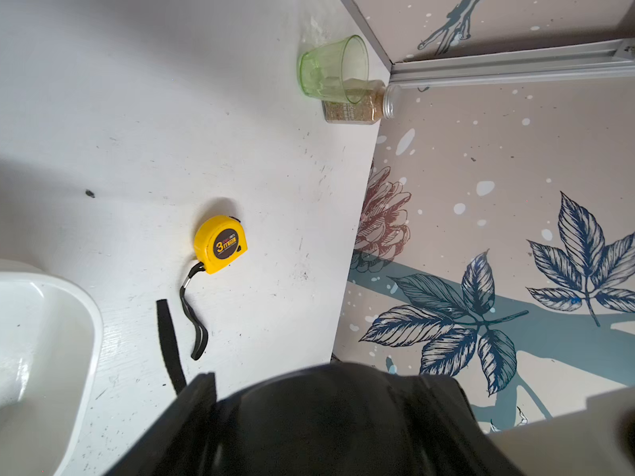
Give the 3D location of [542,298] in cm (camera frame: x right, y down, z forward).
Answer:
(43.4, 11.0, 52.4)

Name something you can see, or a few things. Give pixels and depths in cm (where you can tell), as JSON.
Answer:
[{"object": "spice jar", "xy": [353, 108]}, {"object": "yellow tape measure", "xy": [221, 243], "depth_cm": 29.8}]

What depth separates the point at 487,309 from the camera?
575 millimetres

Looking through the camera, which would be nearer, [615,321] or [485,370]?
[615,321]

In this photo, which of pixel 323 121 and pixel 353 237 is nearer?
pixel 323 121

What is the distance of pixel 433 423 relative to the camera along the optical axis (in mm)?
78

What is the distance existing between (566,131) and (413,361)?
1.798ft

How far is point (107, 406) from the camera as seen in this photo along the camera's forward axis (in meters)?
0.27

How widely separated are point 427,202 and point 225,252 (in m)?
0.51

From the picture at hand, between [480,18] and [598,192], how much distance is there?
36.7 cm

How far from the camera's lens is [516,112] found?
1.778 feet

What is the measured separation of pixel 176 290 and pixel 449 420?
0.30 m

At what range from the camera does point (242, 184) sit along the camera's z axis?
33.9 cm

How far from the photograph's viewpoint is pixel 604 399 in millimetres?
103

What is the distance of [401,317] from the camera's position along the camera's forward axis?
26.82 inches

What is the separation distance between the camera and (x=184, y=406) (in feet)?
0.25

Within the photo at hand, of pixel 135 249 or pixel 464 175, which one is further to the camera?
pixel 464 175

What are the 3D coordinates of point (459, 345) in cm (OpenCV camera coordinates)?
(31.7, 22.4, 60.7)
